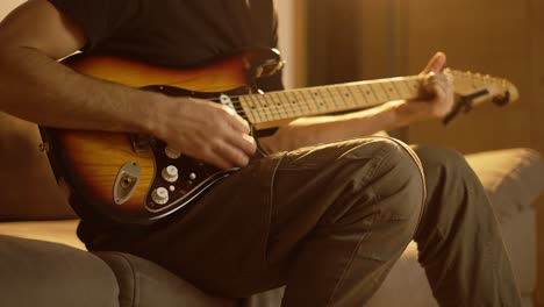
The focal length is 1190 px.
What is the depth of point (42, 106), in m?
2.064
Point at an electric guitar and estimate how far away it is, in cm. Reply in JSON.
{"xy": [221, 80], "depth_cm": 226.9}
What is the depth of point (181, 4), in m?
2.284
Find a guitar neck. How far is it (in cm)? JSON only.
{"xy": [326, 99], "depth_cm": 243.8}
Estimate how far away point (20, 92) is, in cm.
207.8
